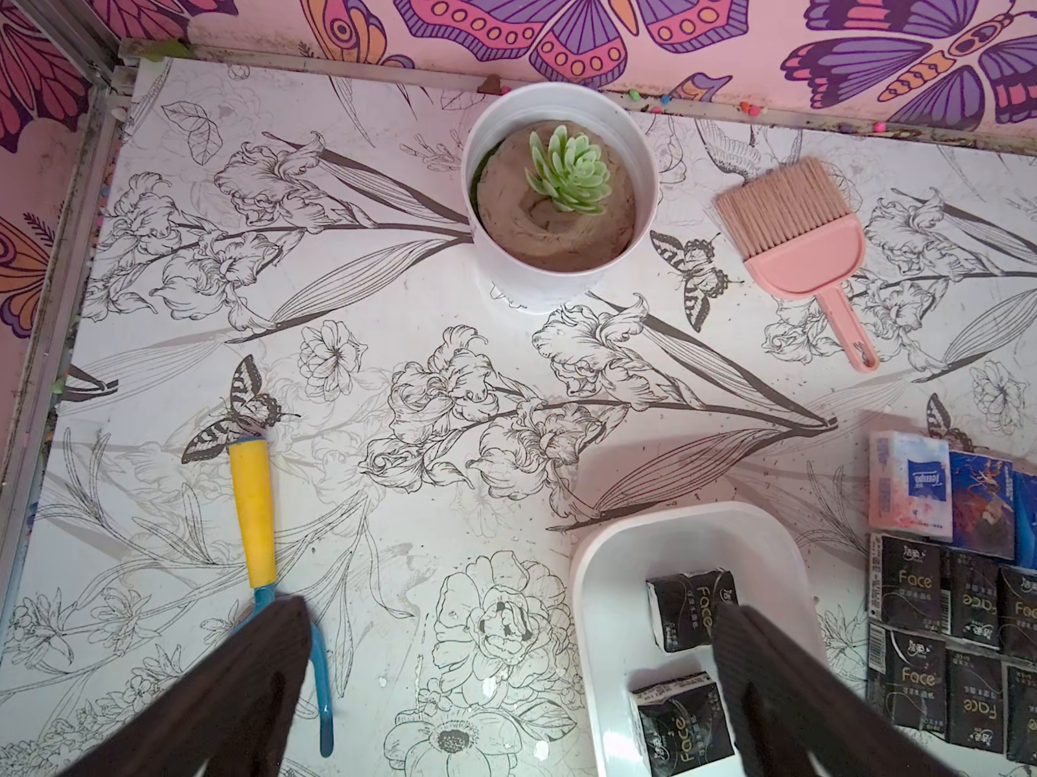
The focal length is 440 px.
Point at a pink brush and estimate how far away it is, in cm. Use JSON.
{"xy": [796, 230], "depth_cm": 40.8}
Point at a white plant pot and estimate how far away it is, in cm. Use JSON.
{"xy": [545, 98], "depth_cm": 29.9}
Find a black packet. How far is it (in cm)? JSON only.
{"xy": [1034, 691], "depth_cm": 33.3}
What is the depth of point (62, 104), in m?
0.410
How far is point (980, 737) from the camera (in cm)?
32.6
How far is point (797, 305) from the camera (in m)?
0.404
